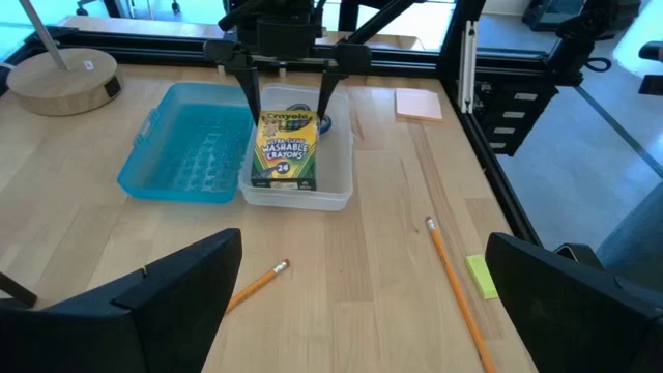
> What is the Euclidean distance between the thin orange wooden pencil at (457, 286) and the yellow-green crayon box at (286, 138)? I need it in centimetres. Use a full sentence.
The estimated distance from the yellow-green crayon box at (286, 138) to the thin orange wooden pencil at (457, 286) is 24.9 cm.
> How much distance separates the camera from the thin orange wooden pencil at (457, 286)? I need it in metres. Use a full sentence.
The z-distance from the camera to the thin orange wooden pencil at (457, 286) is 0.355 m.
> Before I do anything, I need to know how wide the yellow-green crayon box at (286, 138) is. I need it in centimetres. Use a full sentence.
The span of the yellow-green crayon box at (286, 138) from edge to edge is 6.8 cm.
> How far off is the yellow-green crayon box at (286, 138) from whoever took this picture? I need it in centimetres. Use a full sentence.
The camera is separated from the yellow-green crayon box at (286, 138) by 38.8 cm.
